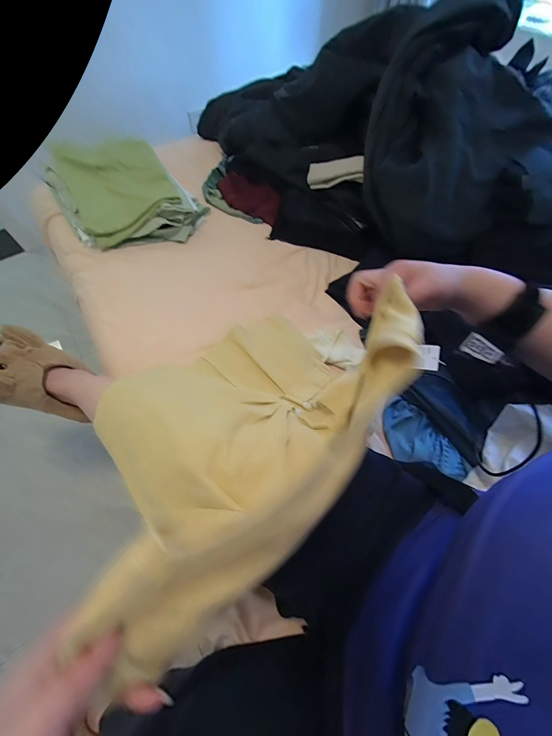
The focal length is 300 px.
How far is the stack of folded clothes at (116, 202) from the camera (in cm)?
82.5
